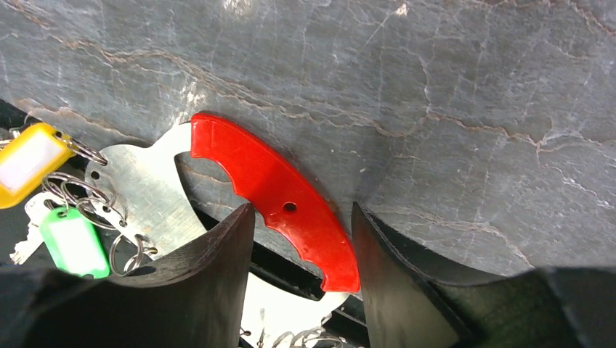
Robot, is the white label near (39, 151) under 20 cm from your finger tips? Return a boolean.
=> true
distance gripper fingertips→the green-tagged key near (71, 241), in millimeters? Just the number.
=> 119
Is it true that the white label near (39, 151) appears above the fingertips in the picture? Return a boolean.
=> true
